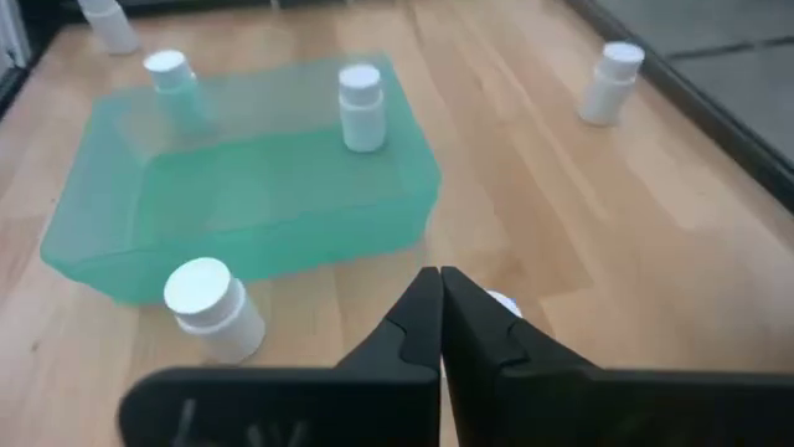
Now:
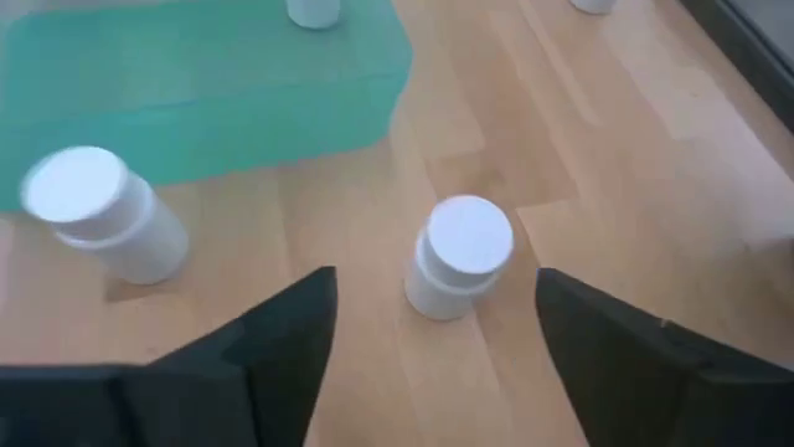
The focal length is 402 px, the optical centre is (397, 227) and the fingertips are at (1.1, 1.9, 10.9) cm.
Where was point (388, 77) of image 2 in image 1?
[422, 196]
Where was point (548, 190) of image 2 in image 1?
[566, 281]
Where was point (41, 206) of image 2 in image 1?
[172, 302]
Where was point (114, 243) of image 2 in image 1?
[217, 329]
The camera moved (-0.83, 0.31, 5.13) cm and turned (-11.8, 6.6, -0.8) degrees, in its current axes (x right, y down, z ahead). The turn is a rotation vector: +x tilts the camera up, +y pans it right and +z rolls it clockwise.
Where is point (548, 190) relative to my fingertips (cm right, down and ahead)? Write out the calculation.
Same point in image 1: (566, 281)
Lens distortion: small
Without the rotation = (566, 281) rotated by (11.8, -6.6, 0.8) degrees = (513, 199)
Shift in x = 513 - 548 = -35 px
Pixels from centre = 513 - 397 = 116 px
Depth = (focal length * move right - pixels from centre * move ahead) / shift = (402 * (-0.83) - 116 * 5.13) / (-35) = (-333.66 - 595.08) / (-35) = -928.74 / (-35) = 26.5 cm
Right of the camera ≈ 10.1 cm
Down from the camera ≈ -2.4 cm
From the fingertips = (right, down, depth) - fingertips = (10.1, -2.4, 26.5) - (1.1, 1.9, 10.9) = (9.0, -4.3, 15.6) cm
Between the fingers? no
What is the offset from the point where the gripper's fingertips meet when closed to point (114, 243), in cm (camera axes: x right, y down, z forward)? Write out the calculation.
Same point in image 1: (217, 329)
Lens distortion: small
Without the rotation = (217, 329) rotated by (11.8, -6.6, 0.8) degrees = (164, 245)
Shift in x = 164 - 114 = 50 px
Pixels from centre = 164 - 397 = -233 px
Depth = (focal length * move right - pixels from centre * move ahead) / shift = (402 * (-0.83) - (-233) * 5.13) / 50 = (-333.66 - (-1195.29)) / 50 = 861.63 / 50 = 17.2 cm
Right of the camera = (x - centre x) * depth / focal length = (114 - 397) * 17.2 / 402 = -12.1 cm
Down from the camera = (y - centre y) * depth / focal length = (243 - 227) * 17.2 / 402 = 0.7 cm
From the fingertips = (right, down, depth) - fingertips = (-12.1, 0.7, 17.2) - (1.1, 1.9, 10.9) = (-13.2, -1.2, 6.3) cm
Between the fingers? no
